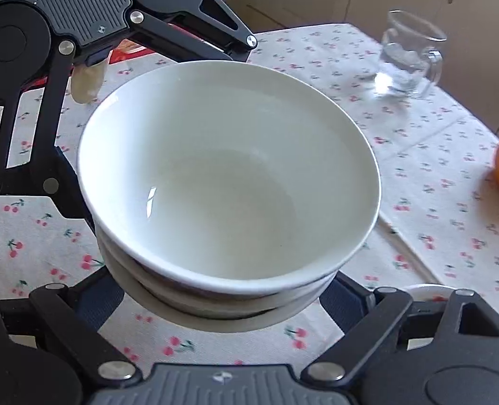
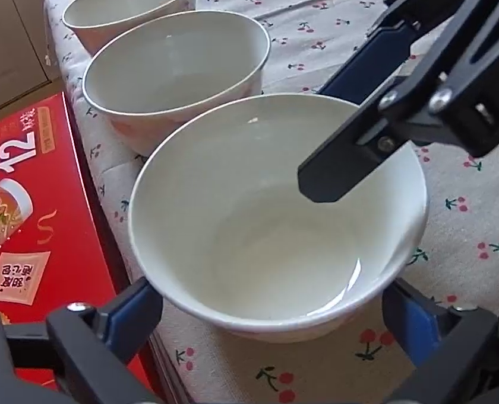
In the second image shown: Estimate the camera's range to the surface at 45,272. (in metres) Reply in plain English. The picture puts the surface at 45,272 at a depth of 0.241 meters.
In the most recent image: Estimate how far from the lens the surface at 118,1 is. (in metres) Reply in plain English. From where the picture was taken, the surface at 118,1 is about 0.333 meters away.
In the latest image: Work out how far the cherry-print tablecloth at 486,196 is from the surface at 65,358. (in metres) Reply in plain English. The estimated distance from the surface at 65,358 to the cherry-print tablecloth at 486,196 is 0.203 meters.
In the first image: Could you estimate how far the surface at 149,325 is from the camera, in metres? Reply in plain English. The surface at 149,325 sits 0.208 meters from the camera.
